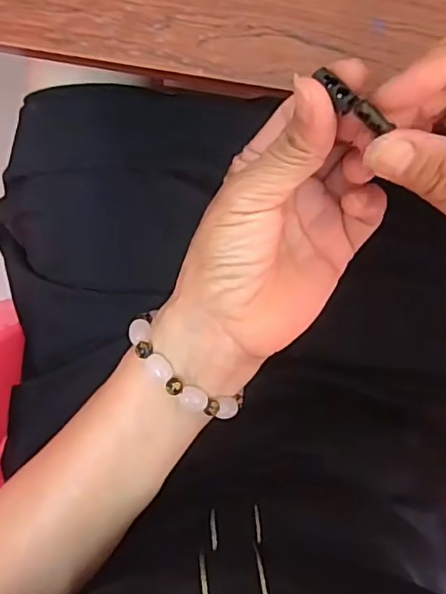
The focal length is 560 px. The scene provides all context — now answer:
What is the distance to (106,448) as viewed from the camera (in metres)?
0.272

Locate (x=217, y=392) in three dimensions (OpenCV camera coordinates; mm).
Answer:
(-3, 44, 262)

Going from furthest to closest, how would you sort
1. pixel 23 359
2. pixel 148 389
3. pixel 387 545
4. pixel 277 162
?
pixel 23 359
pixel 387 545
pixel 148 389
pixel 277 162

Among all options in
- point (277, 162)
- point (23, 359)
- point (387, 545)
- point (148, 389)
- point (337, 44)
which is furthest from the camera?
point (23, 359)

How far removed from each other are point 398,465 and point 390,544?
0.060 m

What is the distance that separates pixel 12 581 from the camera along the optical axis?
28.1cm

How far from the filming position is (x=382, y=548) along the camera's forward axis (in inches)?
12.70

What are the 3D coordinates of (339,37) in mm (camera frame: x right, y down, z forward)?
(60, -134, 283)

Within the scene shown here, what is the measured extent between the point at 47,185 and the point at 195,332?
7.44 inches

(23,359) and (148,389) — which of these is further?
(23,359)

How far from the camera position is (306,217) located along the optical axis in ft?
0.871

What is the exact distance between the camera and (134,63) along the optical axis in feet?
0.916

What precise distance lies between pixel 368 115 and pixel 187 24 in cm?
12.8

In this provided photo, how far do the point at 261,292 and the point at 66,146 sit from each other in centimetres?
20.0

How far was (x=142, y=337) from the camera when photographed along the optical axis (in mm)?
258

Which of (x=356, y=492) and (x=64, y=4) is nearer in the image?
(x=64, y=4)

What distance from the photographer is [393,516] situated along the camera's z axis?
0.350 m

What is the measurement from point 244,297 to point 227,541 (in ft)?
0.468

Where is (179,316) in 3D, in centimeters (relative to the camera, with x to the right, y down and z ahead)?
(-1.9, 0.8, 24.9)

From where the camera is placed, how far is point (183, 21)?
27.7 cm

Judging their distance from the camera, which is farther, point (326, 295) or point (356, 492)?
point (356, 492)

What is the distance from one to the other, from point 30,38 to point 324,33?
0.488 ft

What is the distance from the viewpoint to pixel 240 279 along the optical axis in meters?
0.231
